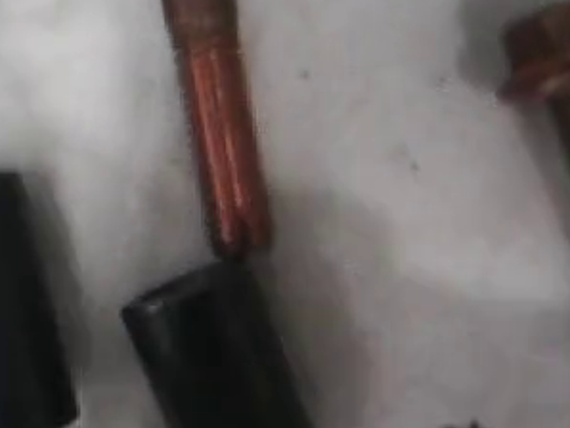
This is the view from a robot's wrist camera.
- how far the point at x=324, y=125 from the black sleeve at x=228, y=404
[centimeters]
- about 4.3 centimeters
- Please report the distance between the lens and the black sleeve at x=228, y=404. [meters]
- about 0.122 meters
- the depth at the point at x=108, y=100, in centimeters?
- about 13.5 centimeters
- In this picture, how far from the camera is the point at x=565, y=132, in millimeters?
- about 135 millimeters
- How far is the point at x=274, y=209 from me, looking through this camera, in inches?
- about 5.4 inches
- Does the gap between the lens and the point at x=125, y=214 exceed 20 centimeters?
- no
